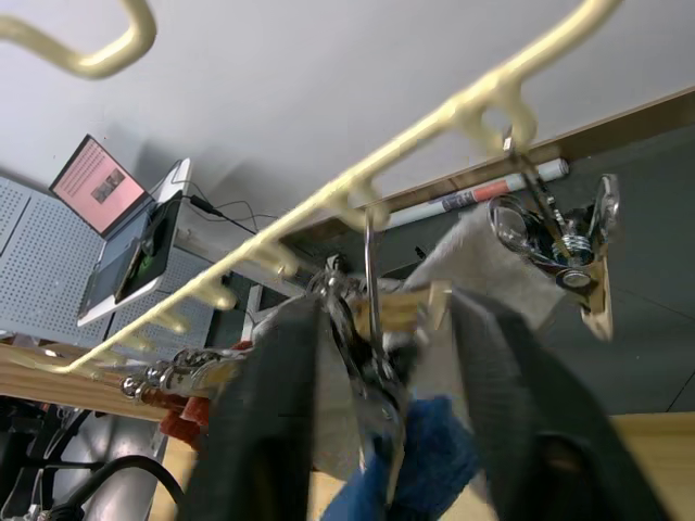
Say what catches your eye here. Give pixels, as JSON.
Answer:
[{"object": "metal clip", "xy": [375, 395]}]

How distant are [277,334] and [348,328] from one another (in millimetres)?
20

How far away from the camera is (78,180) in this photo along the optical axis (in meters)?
1.122

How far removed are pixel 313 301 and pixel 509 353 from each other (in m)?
0.044

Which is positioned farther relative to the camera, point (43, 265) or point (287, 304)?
point (43, 265)

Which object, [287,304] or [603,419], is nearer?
[603,419]

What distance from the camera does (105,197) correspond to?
3.774ft

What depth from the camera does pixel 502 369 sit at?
0.243 feet

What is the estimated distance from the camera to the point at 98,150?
1.056 metres

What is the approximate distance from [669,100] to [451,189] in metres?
0.549

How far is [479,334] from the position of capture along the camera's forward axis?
0.281 ft

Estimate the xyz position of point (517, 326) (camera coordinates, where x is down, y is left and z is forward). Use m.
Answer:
(0.013, -0.033, 0.081)

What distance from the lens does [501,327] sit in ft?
0.264

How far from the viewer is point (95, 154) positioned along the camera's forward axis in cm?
106.6

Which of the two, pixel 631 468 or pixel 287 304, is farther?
pixel 287 304

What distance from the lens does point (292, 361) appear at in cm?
7.6

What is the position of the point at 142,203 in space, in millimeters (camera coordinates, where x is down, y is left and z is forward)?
(-148, 558, 1149)

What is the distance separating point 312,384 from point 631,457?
0.050 m
